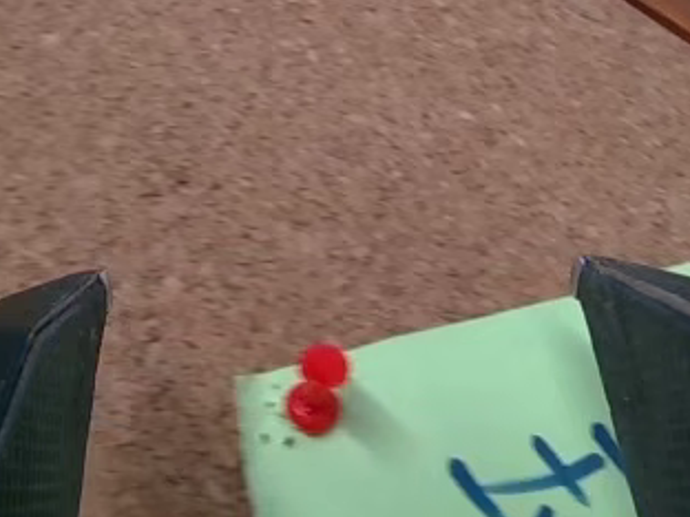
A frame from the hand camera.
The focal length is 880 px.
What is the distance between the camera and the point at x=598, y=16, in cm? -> ~17.4 centimeters
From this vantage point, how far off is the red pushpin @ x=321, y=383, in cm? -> ~11.3 centimeters
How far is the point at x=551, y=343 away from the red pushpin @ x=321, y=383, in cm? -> ~3.9 centimeters
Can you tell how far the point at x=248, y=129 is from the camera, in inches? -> ~5.9 inches
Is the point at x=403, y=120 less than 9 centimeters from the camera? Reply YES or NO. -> NO
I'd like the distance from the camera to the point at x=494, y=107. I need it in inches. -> ~6.2 inches
